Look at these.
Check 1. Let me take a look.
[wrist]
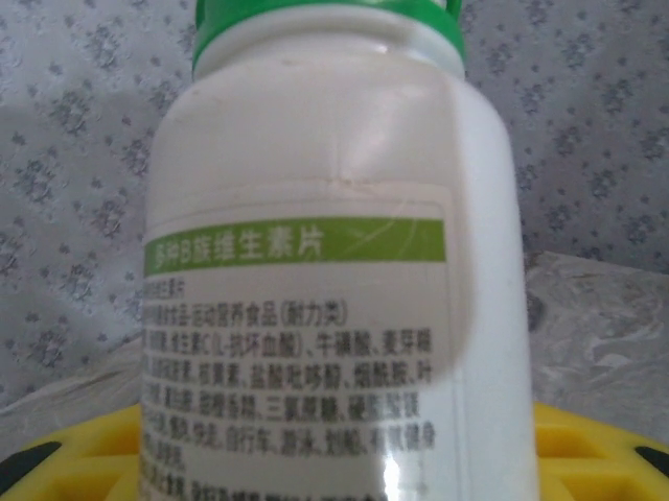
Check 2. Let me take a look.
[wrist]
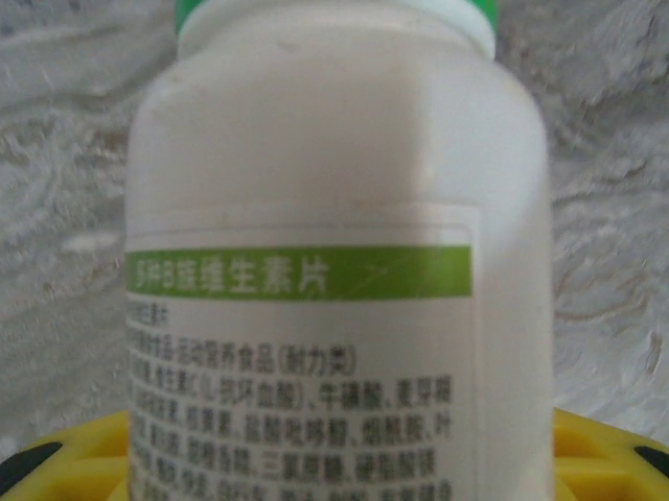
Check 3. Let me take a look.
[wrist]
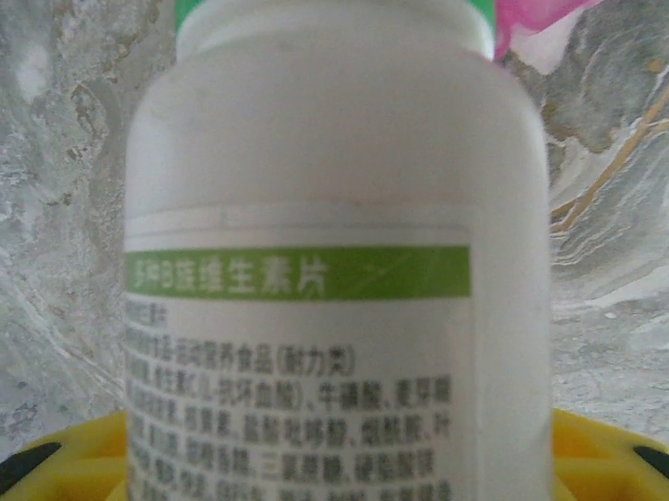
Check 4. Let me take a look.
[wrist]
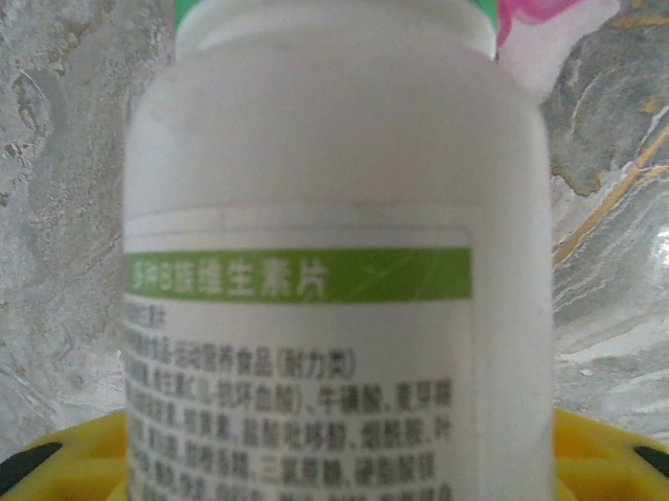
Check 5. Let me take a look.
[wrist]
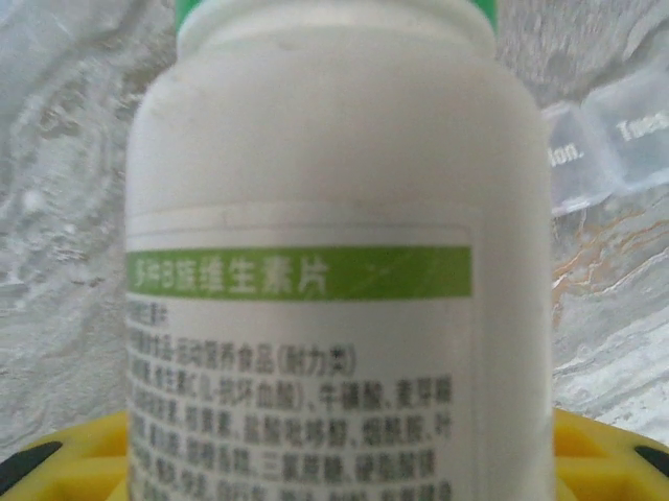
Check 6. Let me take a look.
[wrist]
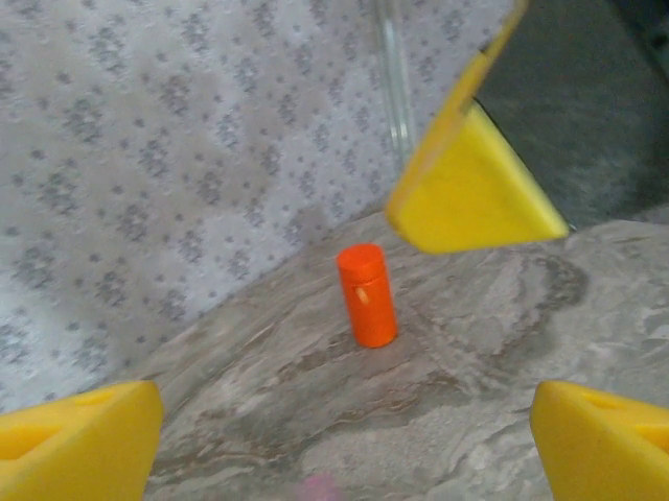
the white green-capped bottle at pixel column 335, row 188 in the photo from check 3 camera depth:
0.045 m
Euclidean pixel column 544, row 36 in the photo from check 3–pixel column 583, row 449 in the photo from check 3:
0.084 m
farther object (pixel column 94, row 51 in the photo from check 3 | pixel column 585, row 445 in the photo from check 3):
pixel column 94, row 51 in the photo from check 3
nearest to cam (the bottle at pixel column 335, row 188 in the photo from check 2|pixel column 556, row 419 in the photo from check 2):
the bottle at pixel column 335, row 188 in the photo from check 2
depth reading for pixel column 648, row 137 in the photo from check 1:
0.570 m
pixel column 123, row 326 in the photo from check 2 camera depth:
0.224 m
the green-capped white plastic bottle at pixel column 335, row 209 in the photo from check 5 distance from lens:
0.045 m
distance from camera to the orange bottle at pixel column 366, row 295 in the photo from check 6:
0.431 m
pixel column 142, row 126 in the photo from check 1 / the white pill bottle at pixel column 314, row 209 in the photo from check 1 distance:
0.571 m
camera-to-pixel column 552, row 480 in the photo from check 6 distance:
0.085 m
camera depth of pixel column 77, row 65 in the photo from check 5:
0.292 m
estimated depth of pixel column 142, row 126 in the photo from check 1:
0.530 m
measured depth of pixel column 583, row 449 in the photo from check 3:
0.065 m
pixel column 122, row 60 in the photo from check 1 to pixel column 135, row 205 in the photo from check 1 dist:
0.179 m
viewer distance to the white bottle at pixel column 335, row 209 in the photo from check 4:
0.046 m
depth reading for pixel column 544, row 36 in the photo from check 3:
0.090 m
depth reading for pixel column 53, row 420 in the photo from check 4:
0.327 m
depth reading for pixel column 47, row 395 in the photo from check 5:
0.250 m
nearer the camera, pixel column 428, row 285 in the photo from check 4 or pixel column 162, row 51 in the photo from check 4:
pixel column 428, row 285 in the photo from check 4
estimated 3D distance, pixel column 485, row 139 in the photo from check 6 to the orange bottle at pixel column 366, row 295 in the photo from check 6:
0.353 m
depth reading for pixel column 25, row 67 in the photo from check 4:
0.133 m
